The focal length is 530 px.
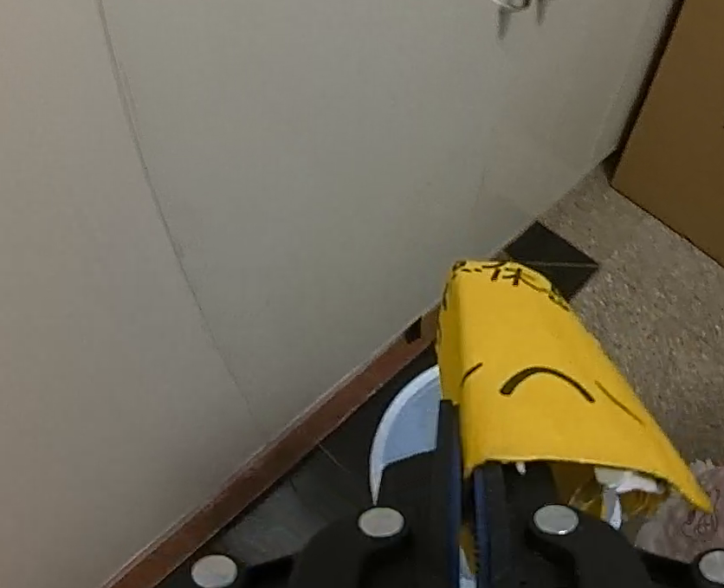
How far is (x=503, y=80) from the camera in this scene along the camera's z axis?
20.54 inches

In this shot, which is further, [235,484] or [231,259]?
[235,484]

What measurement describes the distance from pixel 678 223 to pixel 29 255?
1.106 metres

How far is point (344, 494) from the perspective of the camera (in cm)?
72.1

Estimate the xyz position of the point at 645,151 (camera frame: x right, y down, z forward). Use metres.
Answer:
(0.562, -0.289, 0.935)

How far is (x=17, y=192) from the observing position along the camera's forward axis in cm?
23.5

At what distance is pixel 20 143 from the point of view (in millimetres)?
220

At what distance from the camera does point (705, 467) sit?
0.467 m

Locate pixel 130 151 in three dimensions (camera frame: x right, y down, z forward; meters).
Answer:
(-0.135, -0.078, 0.277)

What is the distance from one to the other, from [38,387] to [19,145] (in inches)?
7.05

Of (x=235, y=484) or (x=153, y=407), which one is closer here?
(x=153, y=407)

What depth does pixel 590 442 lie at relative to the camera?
9.7cm

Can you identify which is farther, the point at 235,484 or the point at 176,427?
the point at 235,484

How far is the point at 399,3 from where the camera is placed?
34.4cm

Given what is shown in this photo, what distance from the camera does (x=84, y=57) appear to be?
0.218 meters

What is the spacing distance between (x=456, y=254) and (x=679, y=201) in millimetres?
555

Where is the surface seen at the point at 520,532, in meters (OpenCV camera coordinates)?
(0.024, 0.038, 0.076)

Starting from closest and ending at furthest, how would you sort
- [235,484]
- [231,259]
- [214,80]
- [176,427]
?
1. [214,80]
2. [231,259]
3. [176,427]
4. [235,484]

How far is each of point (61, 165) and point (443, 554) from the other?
268mm

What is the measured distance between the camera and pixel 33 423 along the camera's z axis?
1.099ft

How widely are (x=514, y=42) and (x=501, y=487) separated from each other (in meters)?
0.507

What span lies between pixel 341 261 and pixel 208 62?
0.916ft

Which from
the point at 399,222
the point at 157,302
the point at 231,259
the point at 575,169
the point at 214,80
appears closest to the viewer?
the point at 214,80
